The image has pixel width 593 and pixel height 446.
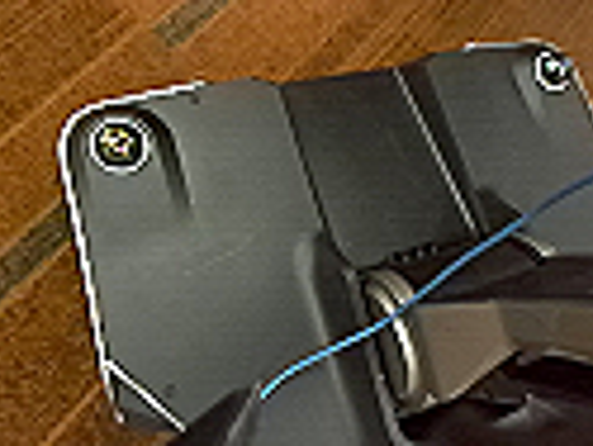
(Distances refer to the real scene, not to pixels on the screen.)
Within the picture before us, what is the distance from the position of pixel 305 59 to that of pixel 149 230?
54.3 centimetres

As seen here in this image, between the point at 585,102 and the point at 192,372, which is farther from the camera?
the point at 585,102

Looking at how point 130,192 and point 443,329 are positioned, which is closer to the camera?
point 443,329

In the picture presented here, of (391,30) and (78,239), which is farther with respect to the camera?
(391,30)

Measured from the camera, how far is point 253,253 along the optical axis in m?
0.415

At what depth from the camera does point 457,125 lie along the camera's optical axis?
1.686 feet

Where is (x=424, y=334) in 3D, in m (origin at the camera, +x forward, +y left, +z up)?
(0.337, -0.102, -0.089)

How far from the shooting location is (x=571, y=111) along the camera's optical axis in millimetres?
554

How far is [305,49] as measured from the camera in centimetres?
81.9

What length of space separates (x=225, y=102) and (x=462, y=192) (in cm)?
29.7

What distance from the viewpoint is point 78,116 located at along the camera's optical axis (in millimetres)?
423

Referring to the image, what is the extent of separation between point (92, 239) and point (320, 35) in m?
0.614

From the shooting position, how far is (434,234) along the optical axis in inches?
19.60

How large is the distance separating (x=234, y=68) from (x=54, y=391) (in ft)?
1.936

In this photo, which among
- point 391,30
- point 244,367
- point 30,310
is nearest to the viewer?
point 244,367

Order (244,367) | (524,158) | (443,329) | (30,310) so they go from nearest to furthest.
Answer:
(443,329), (244,367), (524,158), (30,310)

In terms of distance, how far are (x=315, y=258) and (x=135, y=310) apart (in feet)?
0.558

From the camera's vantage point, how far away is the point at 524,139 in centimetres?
53.1

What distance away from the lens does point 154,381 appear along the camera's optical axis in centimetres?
38.4

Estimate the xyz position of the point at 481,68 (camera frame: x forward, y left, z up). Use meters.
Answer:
(0.537, -0.237, 0.198)

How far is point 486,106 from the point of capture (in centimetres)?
52.7

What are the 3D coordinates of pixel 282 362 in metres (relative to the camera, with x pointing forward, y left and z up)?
(0.400, 0.013, -0.130)

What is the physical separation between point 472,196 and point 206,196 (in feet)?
1.024
